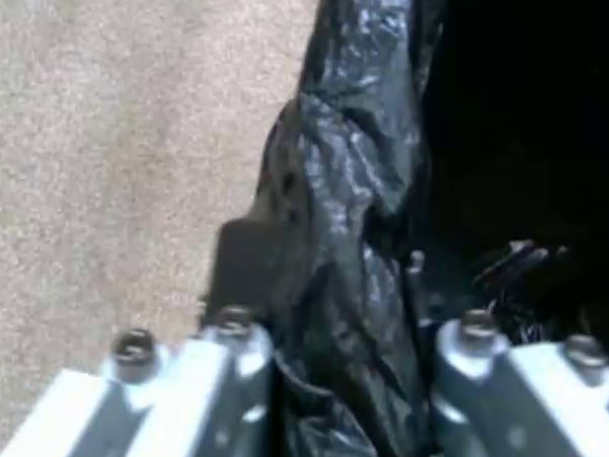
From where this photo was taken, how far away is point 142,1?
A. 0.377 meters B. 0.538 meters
A.
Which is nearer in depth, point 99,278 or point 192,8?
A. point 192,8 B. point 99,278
B.
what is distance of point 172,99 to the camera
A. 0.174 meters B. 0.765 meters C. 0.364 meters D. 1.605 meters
C.
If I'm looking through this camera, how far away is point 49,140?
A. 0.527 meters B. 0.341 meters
B.
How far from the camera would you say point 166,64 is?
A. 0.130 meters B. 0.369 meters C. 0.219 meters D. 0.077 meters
B.
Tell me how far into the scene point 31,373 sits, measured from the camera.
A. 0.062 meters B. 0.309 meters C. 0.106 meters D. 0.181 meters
B.
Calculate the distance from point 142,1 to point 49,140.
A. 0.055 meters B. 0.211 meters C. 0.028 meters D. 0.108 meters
D.
